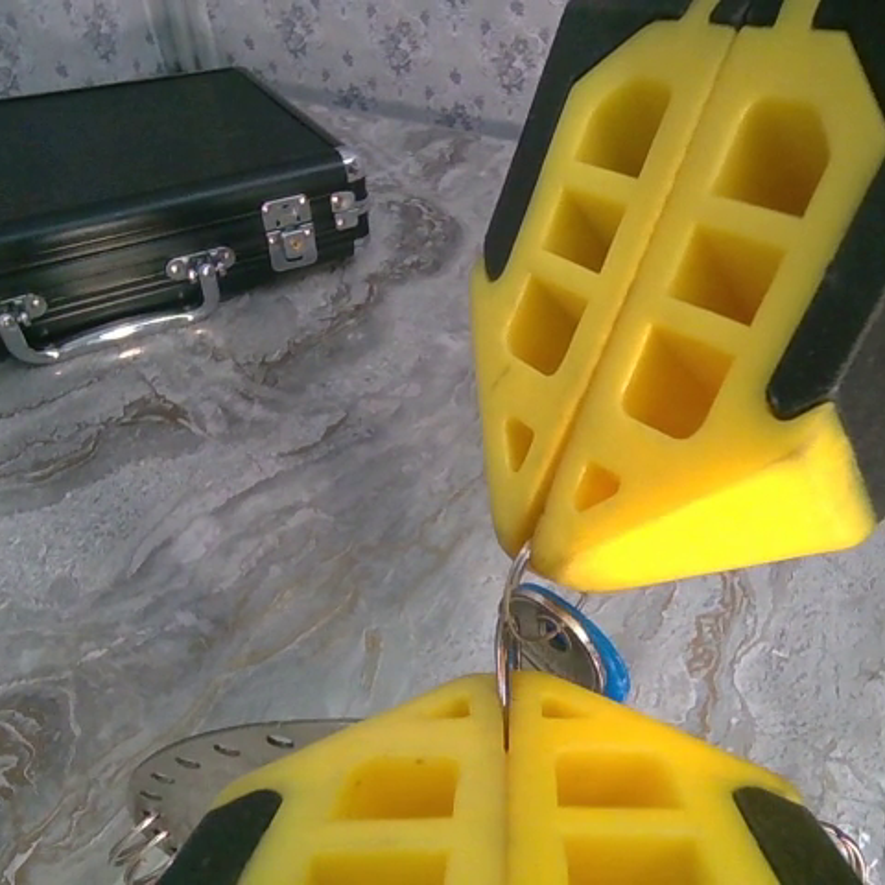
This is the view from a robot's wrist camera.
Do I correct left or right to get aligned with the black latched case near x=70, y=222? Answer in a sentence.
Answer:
The black latched case near x=70, y=222 lies to the gripper's left.
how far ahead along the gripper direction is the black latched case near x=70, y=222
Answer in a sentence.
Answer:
Looking down the gripper's axis, the fingertips are behind the black latched case near x=70, y=222 by 11.2 in.
